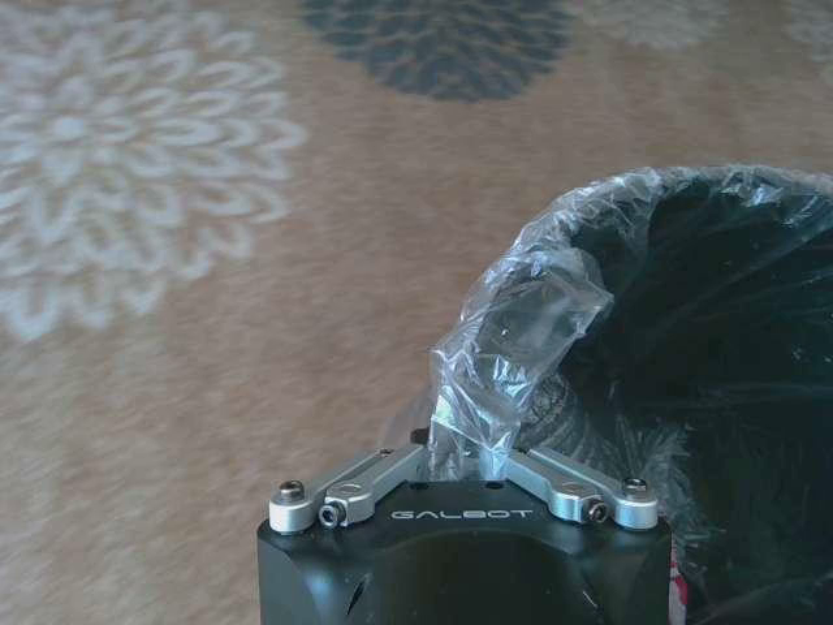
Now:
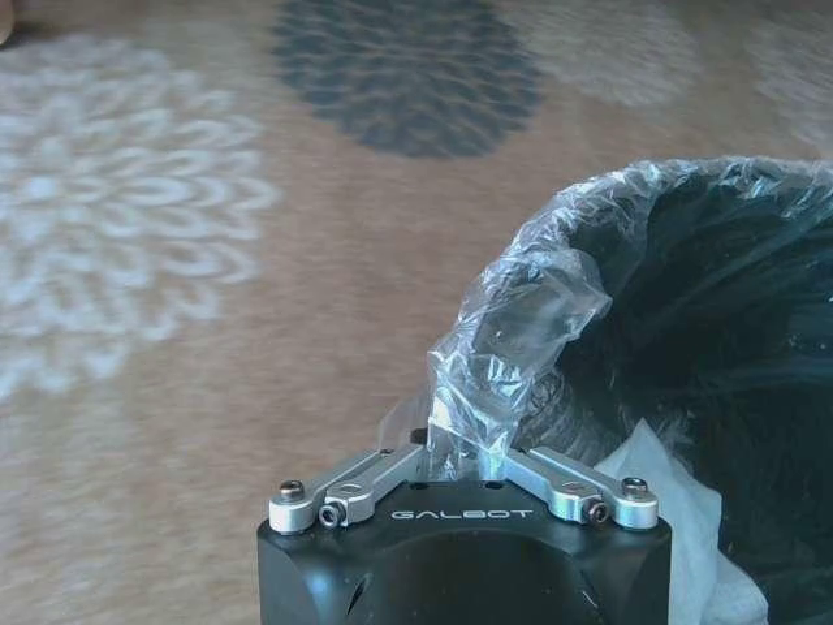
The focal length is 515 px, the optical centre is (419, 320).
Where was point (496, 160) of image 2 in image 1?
[523, 103]
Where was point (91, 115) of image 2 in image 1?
[114, 55]
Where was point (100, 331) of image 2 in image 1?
[137, 269]
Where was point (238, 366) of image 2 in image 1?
[275, 303]
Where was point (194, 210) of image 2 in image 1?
[224, 150]
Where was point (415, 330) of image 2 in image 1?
[449, 269]
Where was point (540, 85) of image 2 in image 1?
[566, 27]
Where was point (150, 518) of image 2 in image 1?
[196, 449]
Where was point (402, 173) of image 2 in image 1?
[430, 115]
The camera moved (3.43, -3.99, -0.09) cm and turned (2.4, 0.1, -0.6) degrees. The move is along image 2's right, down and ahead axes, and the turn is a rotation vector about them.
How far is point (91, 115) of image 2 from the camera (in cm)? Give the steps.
Same point in image 1: (114, 55)
Lens distortion: small
Corrected for the turn = (114, 55) rotated by (-2.4, -0.1, 0.6) degrees = (122, 78)
Shift in y = 78 − 115 = -37 px
Pixels from centre = 78 − 320 = -242 px
Depth = (focal length × move down − pixels from centre × move ahead) / shift = (515 × (-3.99) − (-242) × (-0.09)) / (-37) = (-2054.85 − 21.78) / (-37) = -2076.63 / (-37) = 56.1 cm
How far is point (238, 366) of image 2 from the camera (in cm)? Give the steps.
Same point in image 1: (275, 303)
Lens distortion: small
Corrected for the turn = (275, 303) rotated by (-2.4, -0.1, 0.6) degrees = (274, 323)
Shift in y = 323 − 366 = -43 px
Pixels from centre = 323 − 320 = 3 px
Depth = (focal length × move down − pixels from centre × move ahead) / shift = (515 × (-3.99) − 3 × (-0.09)) / (-43) = (-2054.85 − (-0.27)) / (-43) = -2054.58 / (-43) = 47.8 cm
